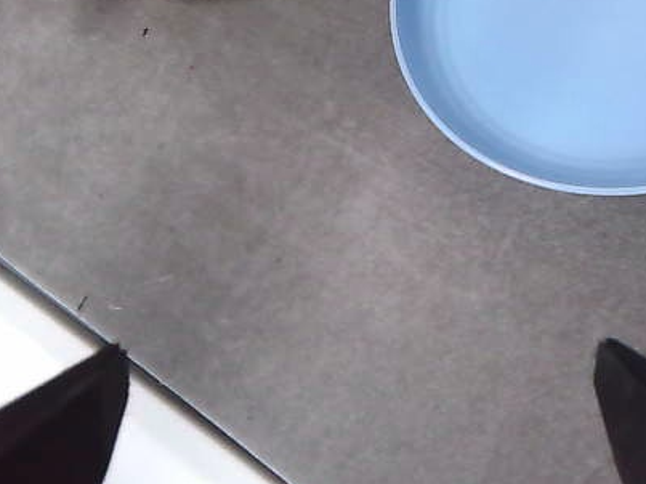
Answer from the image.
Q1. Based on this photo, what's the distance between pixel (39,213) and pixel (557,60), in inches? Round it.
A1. approx. 12 inches

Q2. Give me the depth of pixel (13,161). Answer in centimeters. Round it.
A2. approx. 44 centimeters

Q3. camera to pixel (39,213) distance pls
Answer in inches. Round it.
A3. approx. 17 inches

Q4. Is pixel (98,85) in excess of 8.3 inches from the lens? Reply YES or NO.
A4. YES

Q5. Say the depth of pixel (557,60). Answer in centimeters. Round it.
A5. approx. 32 centimeters

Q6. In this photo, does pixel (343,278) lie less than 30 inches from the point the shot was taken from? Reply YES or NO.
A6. YES

